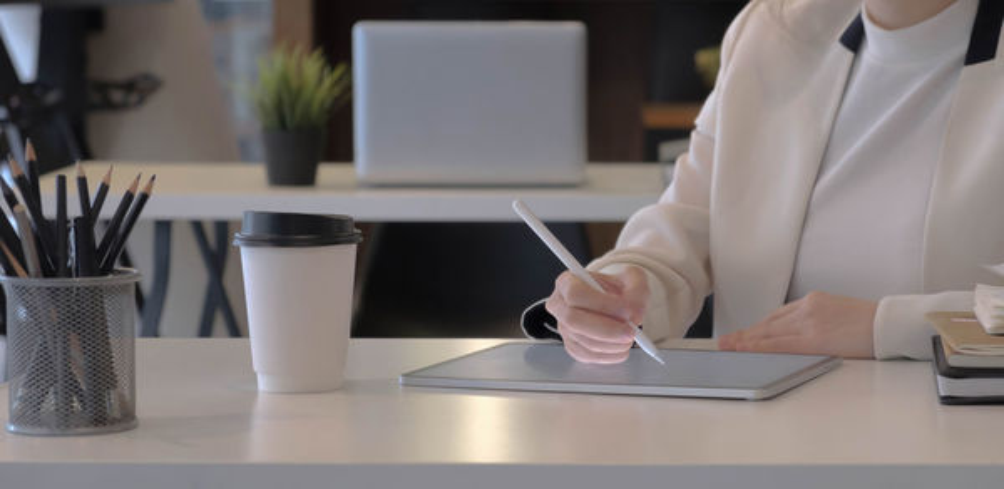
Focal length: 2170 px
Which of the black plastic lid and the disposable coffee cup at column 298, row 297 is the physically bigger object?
The disposable coffee cup.

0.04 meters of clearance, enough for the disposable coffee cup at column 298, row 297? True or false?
False.

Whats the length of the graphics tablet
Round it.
0.3 meters.

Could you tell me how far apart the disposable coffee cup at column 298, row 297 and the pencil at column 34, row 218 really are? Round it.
0.2 meters.

